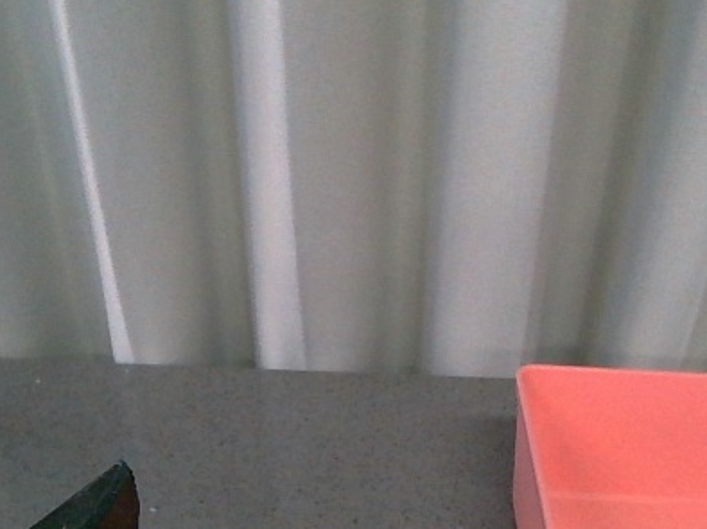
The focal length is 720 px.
(1) Check which of point (356,286) and point (69,519) is farther from the camera. Tell me briefly.
Solution: Between point (69,519) and point (356,286), the one that lies farther from the camera is point (356,286).
(2) Let me know the depth of point (329,350). (in inches) No need to be exact. Tell me briefly.
Solution: Point (329,350) has a depth from the camera of 26 inches.
(3) Am I right that point (70,81) is closer to the camera than point (420,217), or not?
Solution: Yes.
(4) Say how far point (70,81) is from point (69,519). (in inches) No need to be exact. Tell me briefly.
Solution: The direct distance between point (70,81) and point (69,519) works out to 20 inches.
(5) What is the depth value of point (411,375) in inches? No need to be exact. Tell me briefly.
Solution: Point (411,375) lies at roughly 27 inches from the camera.
(6) Find the depth of point (200,234). (in inches) No need to be exact. Tell me briefly.
Solution: The depth of point (200,234) is 25 inches.
